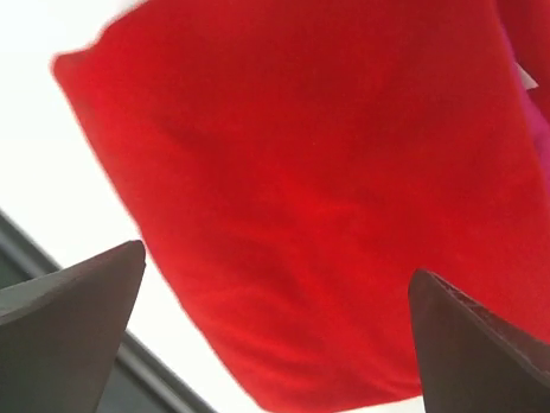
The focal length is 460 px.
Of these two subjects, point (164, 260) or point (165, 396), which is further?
point (165, 396)

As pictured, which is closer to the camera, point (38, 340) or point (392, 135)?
point (38, 340)

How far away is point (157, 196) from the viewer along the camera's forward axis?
0.249m

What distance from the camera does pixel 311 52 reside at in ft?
0.704

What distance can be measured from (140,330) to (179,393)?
2.59 inches

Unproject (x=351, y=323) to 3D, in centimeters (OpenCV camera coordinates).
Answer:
(4.1, 6.4, 26.4)

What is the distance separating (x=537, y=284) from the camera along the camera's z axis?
23.8 centimetres

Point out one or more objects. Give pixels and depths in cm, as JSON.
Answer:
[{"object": "red shirt", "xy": [332, 164], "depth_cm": 23.5}]

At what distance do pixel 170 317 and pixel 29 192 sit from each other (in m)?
0.130

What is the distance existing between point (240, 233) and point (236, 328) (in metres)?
0.058

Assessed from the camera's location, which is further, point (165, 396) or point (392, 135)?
point (165, 396)

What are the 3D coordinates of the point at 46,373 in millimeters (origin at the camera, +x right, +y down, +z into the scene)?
(-46, 34, 92)

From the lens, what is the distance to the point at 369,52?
8.38 inches

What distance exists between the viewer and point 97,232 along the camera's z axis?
309mm

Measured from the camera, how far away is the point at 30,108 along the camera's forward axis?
0.899 ft

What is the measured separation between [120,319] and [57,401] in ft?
0.110

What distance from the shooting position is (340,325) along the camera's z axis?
266 millimetres

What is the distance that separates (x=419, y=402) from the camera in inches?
14.58
